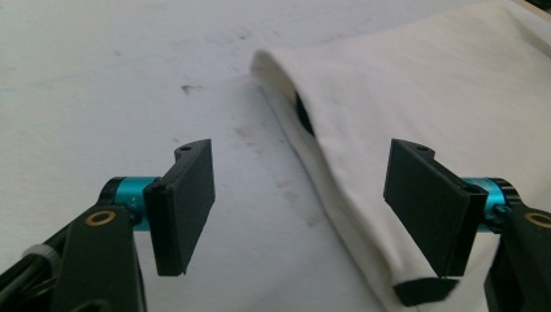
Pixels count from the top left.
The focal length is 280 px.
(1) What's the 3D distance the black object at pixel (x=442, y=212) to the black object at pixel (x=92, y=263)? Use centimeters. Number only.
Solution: 10.4
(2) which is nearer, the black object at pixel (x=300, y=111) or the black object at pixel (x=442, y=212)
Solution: black object at pixel (x=442, y=212)
